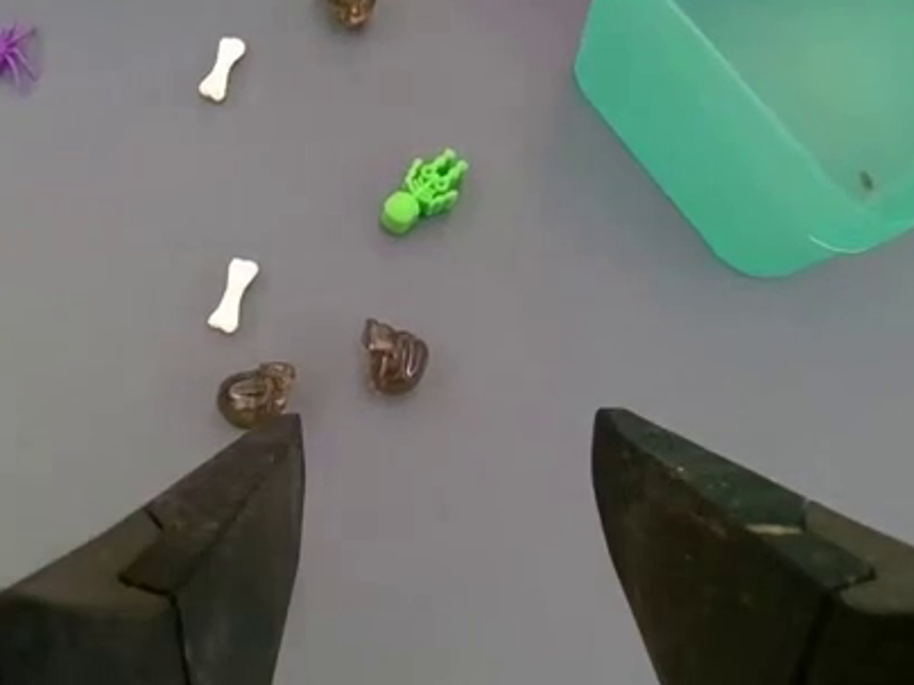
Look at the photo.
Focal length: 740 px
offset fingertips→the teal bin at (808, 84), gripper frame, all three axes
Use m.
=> right 0.157, up 0.047, forward 0.201
